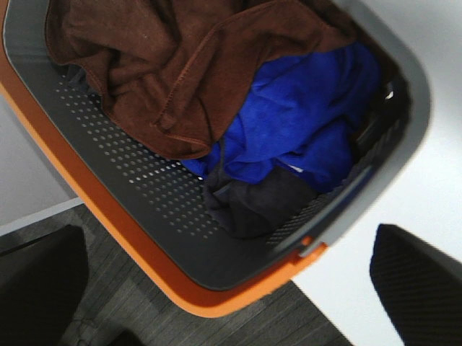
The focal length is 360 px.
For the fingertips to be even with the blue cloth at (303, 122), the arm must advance 21.8 centimeters.
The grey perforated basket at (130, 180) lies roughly 28.2 centimeters from the fingertips.
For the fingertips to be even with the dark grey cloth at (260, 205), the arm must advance 23.4 centimeters.
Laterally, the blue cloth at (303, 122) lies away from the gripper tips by 7.2 centimeters right.
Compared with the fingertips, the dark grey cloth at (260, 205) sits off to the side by 3.6 centimeters right.
